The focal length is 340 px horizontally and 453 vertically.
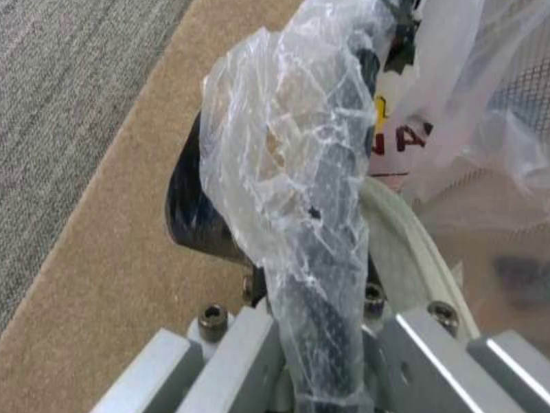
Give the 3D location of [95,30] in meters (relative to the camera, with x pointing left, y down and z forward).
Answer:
(0.256, -0.188, 0.480)

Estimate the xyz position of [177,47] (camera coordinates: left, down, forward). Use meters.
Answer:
(0.143, -0.175, 0.499)

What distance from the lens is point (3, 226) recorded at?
382mm

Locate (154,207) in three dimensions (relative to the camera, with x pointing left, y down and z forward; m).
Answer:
(0.150, 0.001, 0.421)

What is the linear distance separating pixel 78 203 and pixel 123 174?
0.058 metres

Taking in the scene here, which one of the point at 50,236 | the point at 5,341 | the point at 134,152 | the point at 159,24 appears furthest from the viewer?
the point at 159,24

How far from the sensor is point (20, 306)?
0.357m

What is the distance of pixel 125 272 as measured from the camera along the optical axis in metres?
0.391

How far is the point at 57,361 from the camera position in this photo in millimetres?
349

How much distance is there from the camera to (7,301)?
36.0 cm

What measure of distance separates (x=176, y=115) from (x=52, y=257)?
0.201 m

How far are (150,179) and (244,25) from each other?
245 mm

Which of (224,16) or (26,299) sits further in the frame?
(224,16)

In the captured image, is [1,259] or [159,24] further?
[159,24]

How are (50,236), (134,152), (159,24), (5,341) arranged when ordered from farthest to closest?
(159,24), (134,152), (50,236), (5,341)

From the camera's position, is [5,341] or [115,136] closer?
[5,341]

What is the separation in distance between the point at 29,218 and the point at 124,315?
0.145m

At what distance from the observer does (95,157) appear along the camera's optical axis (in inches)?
16.90

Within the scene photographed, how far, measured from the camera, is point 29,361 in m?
0.343

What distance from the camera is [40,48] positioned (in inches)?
17.85

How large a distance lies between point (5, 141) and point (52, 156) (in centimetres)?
5.6

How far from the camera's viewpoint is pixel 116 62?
0.474 meters

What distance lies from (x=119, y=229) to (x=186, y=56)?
21.5 cm
